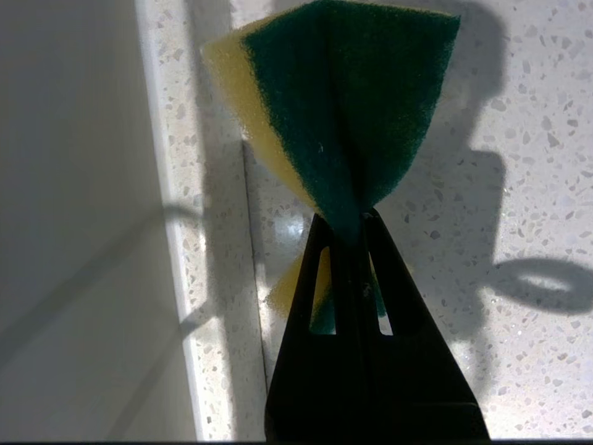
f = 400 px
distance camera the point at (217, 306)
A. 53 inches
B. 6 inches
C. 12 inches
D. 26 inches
B
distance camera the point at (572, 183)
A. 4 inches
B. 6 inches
B
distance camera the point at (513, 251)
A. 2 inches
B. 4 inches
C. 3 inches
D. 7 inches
D
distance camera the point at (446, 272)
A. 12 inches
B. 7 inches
B
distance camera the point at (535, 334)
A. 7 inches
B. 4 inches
A
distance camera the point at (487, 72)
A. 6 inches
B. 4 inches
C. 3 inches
A
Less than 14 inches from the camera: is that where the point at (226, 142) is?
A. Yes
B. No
A
